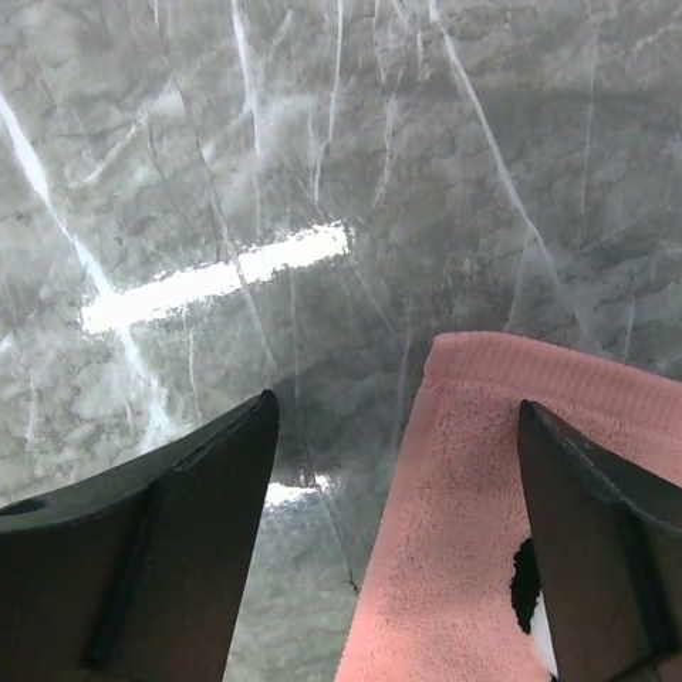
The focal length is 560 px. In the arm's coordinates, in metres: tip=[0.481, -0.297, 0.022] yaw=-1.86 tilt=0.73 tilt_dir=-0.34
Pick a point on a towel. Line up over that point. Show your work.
Towel: pixel (435, 614)
Going straight down, the gripper lands at: (396, 406)
Offset right in the image ≈ 0.011 m
Offset up in the image ≈ -0.065 m
Image right, in the arm's axes = (cos(yaw), sin(yaw)) = (cos(-1.86), sin(-1.86)) = (-0.285, -0.958)
Image up, in the arm's axes = (-sin(yaw), cos(yaw)) = (0.958, -0.285)
Move = offset right × image right + offset up × image up = 0.011 × (-0.285, -0.958) + (-0.065) × (0.958, -0.285) = (-0.065, 0.008) m
New position = tip + move = (0.481, -0.297) + (-0.065, 0.008) = (0.416, -0.289) m
Distance to move = √((-0.065)² + 0.008²) = 0.065 m
Lined up before the move (within 0.02 m)? 0.065 ≥ 0.02, so no
